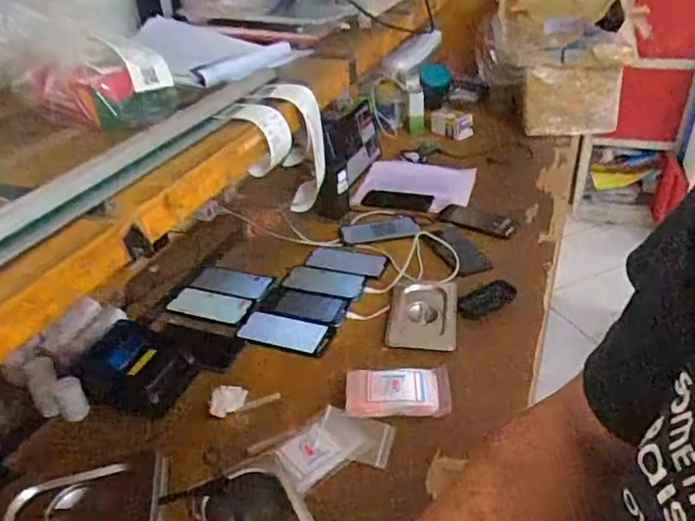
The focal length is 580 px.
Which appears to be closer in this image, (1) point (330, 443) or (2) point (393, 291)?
(1) point (330, 443)

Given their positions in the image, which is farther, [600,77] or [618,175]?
[618,175]

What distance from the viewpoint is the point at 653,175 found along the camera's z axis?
8.466 ft

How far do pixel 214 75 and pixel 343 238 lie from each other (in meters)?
0.490

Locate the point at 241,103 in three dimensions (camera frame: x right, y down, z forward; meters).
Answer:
(-0.150, -0.221, 0.815)

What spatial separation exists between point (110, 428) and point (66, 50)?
0.528 m

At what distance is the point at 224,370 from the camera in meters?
0.909

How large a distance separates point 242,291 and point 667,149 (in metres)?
2.203

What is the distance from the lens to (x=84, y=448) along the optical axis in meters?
0.826

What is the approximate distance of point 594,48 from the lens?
138.4 centimetres

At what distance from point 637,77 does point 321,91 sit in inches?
67.35

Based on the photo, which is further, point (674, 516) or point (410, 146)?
point (410, 146)

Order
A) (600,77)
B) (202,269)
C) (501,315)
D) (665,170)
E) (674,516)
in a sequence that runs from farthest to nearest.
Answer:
(665,170) → (600,77) → (202,269) → (501,315) → (674,516)

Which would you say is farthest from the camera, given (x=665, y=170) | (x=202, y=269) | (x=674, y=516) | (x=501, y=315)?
(x=665, y=170)

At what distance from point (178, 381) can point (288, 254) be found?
1.385 feet

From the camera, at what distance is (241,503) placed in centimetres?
68.6

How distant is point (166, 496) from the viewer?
626 mm

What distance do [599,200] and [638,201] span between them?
167mm

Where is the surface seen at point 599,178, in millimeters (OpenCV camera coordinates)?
(1133, -367, 2596)

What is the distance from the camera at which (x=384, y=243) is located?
1.219m

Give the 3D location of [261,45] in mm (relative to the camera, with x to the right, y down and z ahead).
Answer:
(-153, -382, 1029)

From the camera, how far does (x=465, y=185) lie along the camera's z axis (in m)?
1.447

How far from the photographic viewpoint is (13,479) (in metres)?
0.777
